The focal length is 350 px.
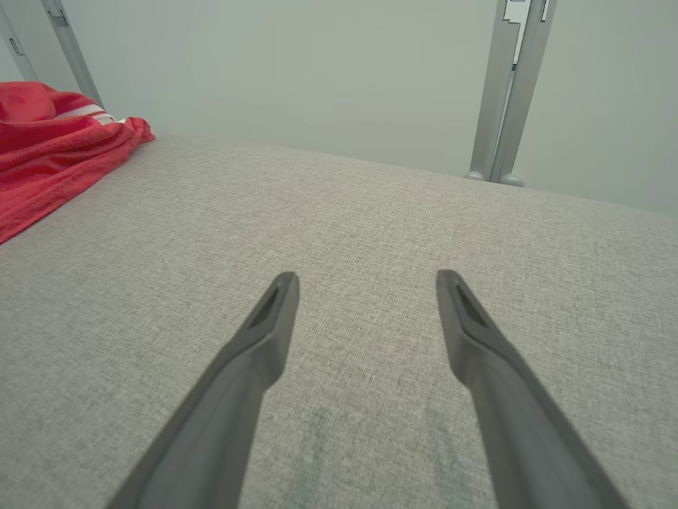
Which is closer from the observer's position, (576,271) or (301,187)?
(576,271)

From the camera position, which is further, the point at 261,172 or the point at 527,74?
the point at 527,74

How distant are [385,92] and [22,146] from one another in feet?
1.553

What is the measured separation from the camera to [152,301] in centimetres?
19.9

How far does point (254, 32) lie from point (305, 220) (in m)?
0.519

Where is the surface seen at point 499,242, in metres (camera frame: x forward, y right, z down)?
(0.226, 0.106, -0.008)

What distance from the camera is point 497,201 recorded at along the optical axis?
27.6 cm

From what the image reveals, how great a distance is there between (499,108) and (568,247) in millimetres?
382

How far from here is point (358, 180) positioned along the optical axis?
306 mm

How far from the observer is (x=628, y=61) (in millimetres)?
422

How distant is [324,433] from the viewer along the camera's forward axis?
5.41 inches

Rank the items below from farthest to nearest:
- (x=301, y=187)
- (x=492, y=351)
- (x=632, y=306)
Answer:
(x=301, y=187) → (x=632, y=306) → (x=492, y=351)

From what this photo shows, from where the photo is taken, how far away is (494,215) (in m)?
0.254

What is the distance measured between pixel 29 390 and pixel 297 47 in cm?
59.7

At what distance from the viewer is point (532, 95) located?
0.494m

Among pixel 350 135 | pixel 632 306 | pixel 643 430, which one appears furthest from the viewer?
pixel 350 135

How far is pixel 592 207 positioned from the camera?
278 mm

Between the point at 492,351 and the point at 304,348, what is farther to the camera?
the point at 304,348

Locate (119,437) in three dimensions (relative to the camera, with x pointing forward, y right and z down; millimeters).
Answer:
(142, -89, 74)

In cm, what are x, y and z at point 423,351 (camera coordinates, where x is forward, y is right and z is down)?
(16.2, 4.0, 4.6)

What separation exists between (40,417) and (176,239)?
0.125 meters

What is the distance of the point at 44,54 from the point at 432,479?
109.9 centimetres

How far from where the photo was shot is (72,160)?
0.314 meters
